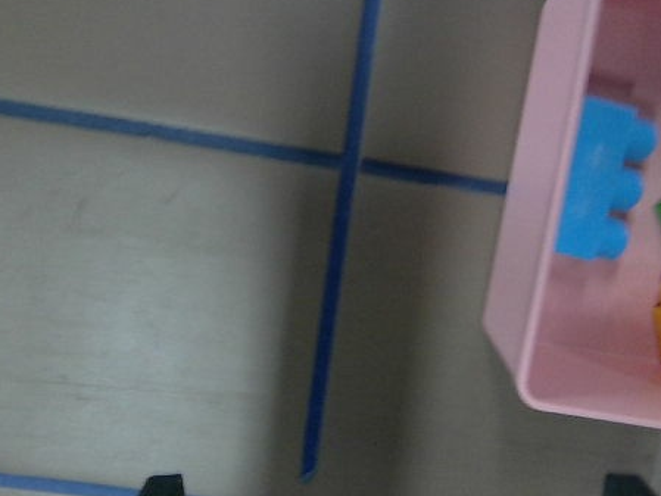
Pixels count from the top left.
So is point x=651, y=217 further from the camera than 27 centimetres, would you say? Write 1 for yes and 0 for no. 1
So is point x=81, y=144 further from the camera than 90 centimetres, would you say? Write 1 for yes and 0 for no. 0
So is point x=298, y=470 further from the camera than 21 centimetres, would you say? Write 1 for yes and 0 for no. 1
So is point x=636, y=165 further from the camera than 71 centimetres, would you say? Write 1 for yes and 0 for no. 0
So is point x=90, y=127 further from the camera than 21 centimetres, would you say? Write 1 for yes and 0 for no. 1
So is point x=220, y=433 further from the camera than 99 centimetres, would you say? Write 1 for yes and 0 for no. 0
